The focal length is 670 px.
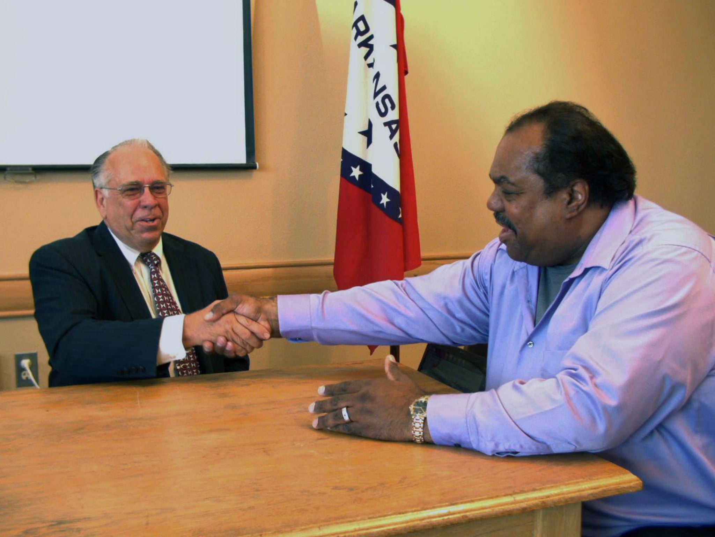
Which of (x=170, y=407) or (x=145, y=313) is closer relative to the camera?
(x=170, y=407)

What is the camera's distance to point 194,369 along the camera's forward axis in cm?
214

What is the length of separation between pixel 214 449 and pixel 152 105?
83.8 inches

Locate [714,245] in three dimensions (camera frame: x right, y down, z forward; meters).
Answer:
(0.78, -0.05, 1.47)

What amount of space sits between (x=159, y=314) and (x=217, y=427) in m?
0.82

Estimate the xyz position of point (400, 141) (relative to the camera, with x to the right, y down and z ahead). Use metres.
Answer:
(0.20, -0.59, 3.12)

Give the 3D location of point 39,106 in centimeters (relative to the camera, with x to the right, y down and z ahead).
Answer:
(-134, -69, 285)

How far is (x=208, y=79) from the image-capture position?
309cm

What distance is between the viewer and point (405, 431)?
135cm

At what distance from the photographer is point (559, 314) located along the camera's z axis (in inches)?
59.7

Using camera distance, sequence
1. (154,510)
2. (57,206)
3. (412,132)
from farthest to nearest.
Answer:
(412,132), (57,206), (154,510)

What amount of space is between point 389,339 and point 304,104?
5.71 feet

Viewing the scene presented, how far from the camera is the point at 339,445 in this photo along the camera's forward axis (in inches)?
52.2

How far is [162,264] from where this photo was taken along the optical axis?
2.29m

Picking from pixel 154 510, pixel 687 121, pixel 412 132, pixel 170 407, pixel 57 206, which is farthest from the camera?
pixel 687 121

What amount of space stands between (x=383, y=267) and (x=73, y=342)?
1.57 metres

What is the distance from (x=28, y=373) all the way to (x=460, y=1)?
2.83 meters

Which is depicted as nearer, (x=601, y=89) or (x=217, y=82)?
(x=217, y=82)

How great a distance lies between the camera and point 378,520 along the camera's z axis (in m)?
1.00

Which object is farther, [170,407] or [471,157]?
[471,157]

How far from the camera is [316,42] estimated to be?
332 cm

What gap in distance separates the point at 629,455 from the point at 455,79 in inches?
105

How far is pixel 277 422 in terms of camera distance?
57.4 inches
